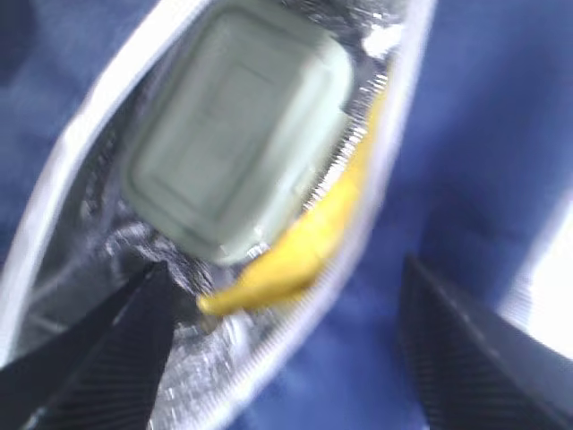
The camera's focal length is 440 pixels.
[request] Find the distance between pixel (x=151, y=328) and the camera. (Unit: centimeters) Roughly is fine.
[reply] 10 centimeters.
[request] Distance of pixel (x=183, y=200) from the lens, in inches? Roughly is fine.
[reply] 10 inches.
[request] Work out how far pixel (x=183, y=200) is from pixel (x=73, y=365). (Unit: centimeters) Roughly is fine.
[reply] 20 centimeters.
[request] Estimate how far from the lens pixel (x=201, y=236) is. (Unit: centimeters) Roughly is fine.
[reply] 26 centimeters.
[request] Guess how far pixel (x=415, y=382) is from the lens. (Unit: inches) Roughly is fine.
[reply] 4 inches.
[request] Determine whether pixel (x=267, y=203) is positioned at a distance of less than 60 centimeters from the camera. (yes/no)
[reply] Yes.
